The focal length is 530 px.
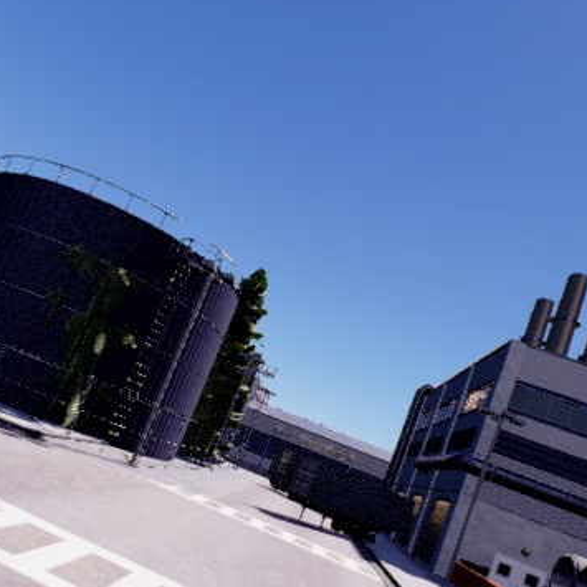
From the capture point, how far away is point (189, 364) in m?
32.1

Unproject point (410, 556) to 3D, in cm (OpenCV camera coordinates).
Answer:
(822, 1866, 3621)

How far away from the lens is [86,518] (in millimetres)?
10945

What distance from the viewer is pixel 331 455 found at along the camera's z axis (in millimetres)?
77567

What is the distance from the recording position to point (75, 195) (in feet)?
94.3

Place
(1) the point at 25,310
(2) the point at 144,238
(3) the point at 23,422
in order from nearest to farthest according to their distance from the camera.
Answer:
(3) the point at 23,422 < (1) the point at 25,310 < (2) the point at 144,238

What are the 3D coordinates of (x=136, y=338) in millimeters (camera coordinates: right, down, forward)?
(-8883, 2571, 28786)

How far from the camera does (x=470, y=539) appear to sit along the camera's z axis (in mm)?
31005

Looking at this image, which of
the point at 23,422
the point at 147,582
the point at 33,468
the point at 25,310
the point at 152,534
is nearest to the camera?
the point at 147,582

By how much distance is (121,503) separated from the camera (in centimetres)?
1415

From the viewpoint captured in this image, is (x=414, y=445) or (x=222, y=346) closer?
(x=222, y=346)

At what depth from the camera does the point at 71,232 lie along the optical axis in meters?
28.2

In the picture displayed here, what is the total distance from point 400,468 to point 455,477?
69.4 ft

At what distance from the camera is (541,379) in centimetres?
3413

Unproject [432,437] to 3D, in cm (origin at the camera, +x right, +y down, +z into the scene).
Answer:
(1189, 1279, 4651)

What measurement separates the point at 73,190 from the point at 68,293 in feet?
18.7

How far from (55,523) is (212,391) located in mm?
34957

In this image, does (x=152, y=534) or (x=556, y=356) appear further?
(x=556, y=356)

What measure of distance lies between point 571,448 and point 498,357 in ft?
23.1

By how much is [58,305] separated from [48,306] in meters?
0.52

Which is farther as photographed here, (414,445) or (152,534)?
(414,445)

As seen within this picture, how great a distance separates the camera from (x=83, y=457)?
66.0 feet

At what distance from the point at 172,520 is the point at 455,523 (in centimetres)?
2208
